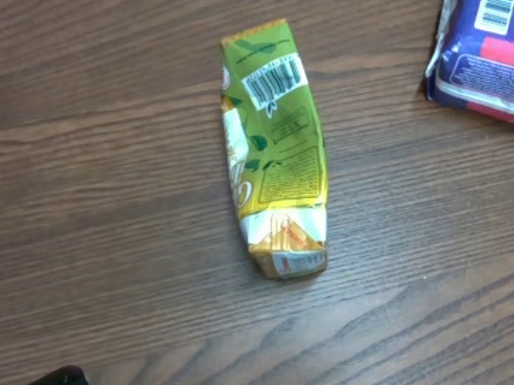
Q1. To stop the white barcode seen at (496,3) from being pushed sideways into the green packet seen at (272,128), which side of the white barcode should a stopper go on, right or left, as the camera sees it?
A1. Left.

Q2. With a dark bar growing down from the image's top, would the white barcode stay uncovered longer than the green packet seen at (272,128)?
A2. No.

Q3. Suppose this photo were printed on window glass so it reads correctly from indoors. Seen from outdoors, is the white barcode to the right or left of the green packet seen at (272,128)?
A3. Left.

Q4. Treated as a south-up map, would the green packet seen at (272,128) lie to the south of the white barcode?
A4. No.

